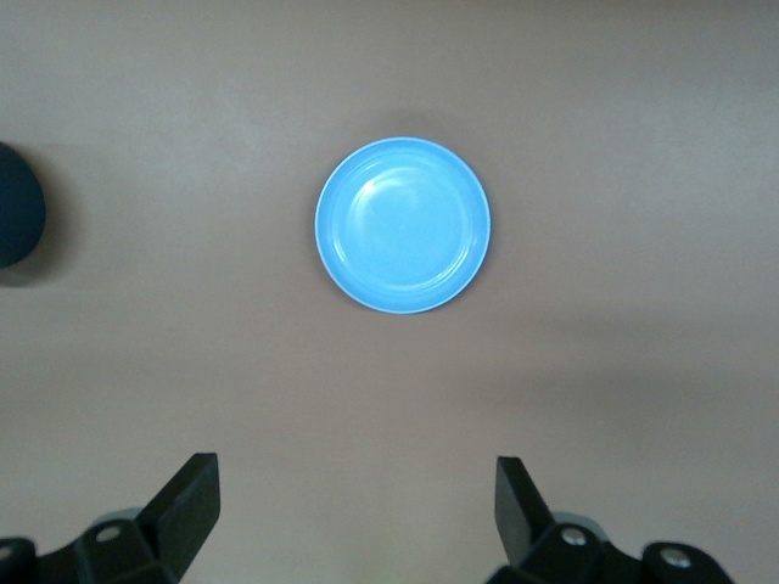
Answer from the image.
Per the wrist feed, pointing the jaws at the plate located at <402, 224> needs a move up.
Relative to the jaws, the side-to-side position of the plate located at <402, 224> is 26 mm right.
